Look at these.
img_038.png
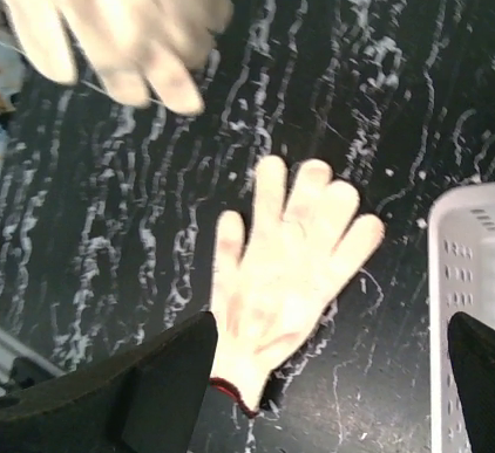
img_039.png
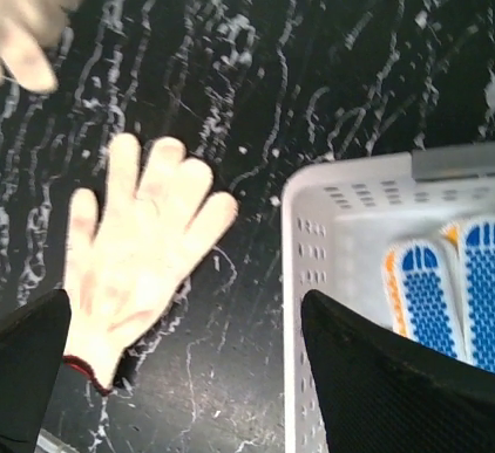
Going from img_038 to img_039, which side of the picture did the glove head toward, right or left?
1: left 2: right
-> 1
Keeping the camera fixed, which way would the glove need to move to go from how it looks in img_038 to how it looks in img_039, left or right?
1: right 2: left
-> 2
